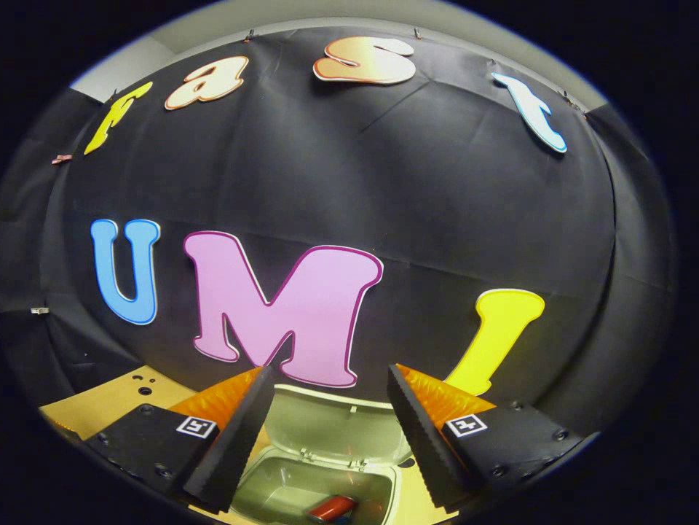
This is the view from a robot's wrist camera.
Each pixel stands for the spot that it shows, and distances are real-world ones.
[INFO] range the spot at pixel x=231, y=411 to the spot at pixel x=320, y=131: 38cm.
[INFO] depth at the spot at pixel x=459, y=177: 30cm.
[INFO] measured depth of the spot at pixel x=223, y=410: 7cm.
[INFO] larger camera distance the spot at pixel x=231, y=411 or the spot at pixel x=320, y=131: The spot at pixel x=320, y=131.
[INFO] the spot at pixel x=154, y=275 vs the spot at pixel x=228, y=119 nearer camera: The spot at pixel x=228, y=119.
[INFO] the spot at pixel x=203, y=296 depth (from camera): 36cm.
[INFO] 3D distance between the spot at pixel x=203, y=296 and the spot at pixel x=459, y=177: 48cm.
